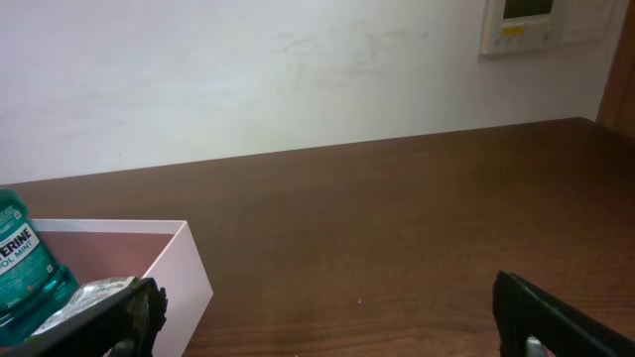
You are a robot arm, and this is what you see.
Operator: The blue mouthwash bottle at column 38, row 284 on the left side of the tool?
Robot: yes
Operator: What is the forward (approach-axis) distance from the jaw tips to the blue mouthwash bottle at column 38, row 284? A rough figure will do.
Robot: 6in
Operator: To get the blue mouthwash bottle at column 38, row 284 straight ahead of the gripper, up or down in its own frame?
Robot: down
